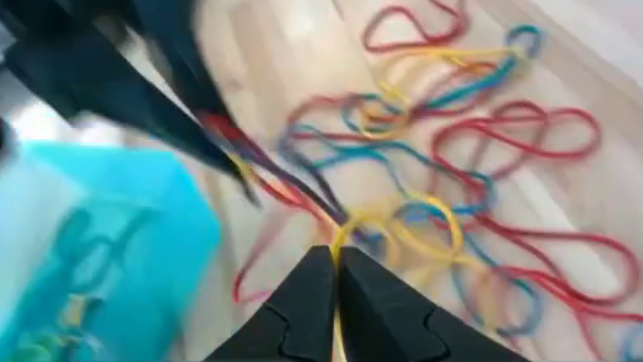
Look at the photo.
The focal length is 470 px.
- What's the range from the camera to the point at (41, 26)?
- Somewhere near 16.1cm.
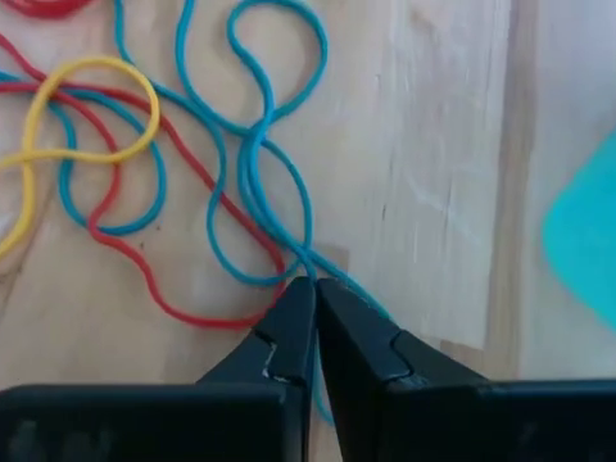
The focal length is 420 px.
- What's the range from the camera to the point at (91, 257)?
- Somewhere near 11.1cm.
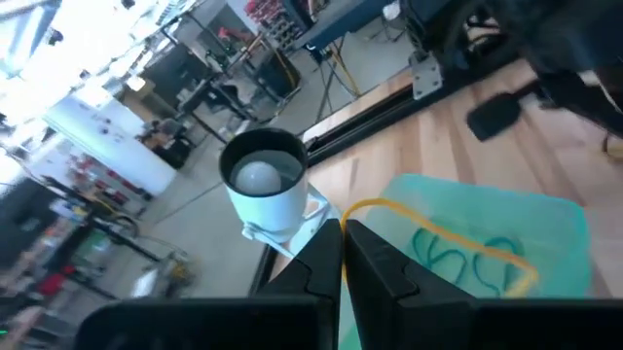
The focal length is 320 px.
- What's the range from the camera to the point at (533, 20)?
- Somewhere near 23.1cm.
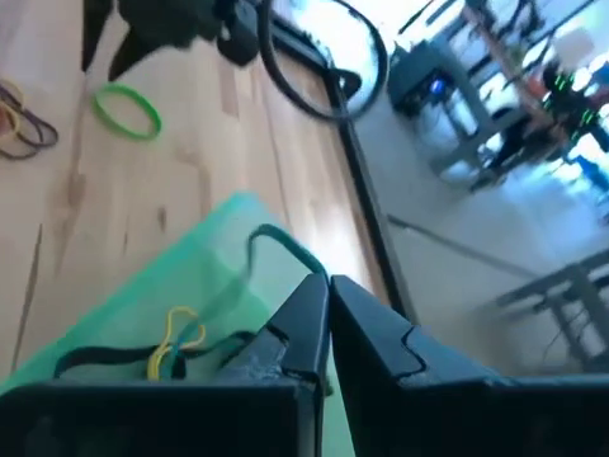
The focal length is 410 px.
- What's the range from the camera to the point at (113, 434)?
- Somewhere near 3.4cm.
